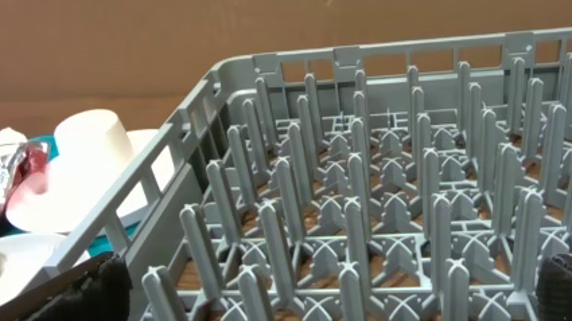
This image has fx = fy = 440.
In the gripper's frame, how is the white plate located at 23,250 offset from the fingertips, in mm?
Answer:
269 mm left / 190 mm down / 218 mm forward.
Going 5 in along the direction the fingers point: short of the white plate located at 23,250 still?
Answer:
Yep.
